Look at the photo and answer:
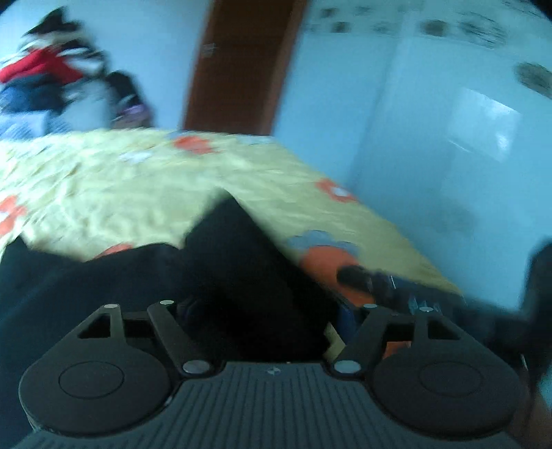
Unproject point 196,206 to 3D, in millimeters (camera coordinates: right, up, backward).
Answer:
(-100, 34, -325)

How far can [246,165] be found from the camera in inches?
18.75

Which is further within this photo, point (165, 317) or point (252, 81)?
point (252, 81)

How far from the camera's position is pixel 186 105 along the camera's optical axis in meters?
2.05

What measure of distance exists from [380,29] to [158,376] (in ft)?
3.79

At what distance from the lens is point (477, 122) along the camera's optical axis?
19.04 inches

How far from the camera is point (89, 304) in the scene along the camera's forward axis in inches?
6.15

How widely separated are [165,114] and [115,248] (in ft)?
7.38

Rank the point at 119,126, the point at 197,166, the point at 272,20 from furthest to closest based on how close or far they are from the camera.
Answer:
the point at 272,20 > the point at 119,126 > the point at 197,166

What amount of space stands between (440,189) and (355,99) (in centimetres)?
50.9

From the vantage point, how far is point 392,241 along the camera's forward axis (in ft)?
1.24

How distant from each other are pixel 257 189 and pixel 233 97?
216.3 cm

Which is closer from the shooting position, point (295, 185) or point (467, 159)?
point (295, 185)

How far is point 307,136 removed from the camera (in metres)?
1.19

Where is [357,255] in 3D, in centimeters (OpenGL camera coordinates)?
(11.0, -3.0, -32.2)

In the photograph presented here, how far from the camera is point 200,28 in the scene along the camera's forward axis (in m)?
1.68

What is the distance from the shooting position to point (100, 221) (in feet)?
0.82

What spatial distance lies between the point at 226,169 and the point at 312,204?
6.33 inches

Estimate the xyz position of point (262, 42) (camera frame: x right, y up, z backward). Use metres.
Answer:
(-0.097, 1.781, -1.937)

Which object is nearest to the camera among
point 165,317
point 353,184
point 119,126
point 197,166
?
point 165,317

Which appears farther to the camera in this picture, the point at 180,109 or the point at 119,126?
the point at 180,109

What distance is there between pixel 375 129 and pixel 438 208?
0.37 m

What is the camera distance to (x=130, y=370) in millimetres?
53
